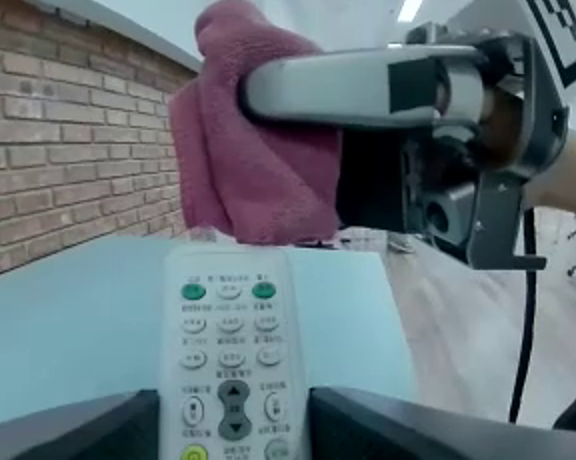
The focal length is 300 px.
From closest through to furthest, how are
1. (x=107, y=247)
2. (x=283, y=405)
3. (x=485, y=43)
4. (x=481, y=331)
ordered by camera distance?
(x=283, y=405) < (x=485, y=43) < (x=107, y=247) < (x=481, y=331)

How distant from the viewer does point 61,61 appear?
620 millimetres

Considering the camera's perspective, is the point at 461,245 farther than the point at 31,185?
No

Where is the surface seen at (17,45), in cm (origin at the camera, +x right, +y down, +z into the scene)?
(-62.1, -46.2, 47.8)

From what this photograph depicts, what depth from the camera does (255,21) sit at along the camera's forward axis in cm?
12.0

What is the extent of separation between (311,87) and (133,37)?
106.9cm

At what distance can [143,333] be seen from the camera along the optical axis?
35.1cm

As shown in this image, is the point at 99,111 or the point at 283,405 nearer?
the point at 283,405

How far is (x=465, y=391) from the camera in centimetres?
125.7

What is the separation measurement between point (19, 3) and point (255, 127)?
2.871 feet

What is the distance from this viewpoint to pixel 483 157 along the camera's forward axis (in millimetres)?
140

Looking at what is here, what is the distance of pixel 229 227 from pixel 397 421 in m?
0.090

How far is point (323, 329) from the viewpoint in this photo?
39.1 cm

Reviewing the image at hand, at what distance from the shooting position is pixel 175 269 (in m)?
0.096

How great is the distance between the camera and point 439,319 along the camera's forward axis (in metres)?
1.873

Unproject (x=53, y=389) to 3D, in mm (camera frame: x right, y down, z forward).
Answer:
(-235, 166, 227)

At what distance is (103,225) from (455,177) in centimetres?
95.0
